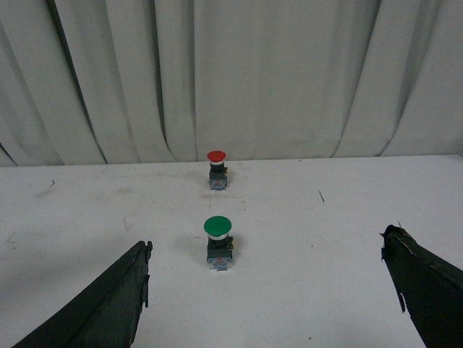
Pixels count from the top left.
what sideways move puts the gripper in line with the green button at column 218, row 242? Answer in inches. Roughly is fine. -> left by 1 in
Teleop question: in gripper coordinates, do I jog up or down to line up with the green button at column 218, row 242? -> down
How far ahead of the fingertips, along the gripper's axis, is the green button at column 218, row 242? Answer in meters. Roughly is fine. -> ~0.22 m
